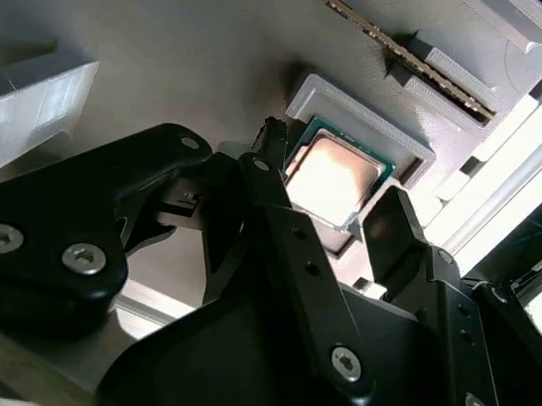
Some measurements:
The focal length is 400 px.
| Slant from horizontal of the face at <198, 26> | 0° |
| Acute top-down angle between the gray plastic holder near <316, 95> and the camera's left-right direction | 29° |
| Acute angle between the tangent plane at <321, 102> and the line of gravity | 82° |
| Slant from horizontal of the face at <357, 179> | 1° |
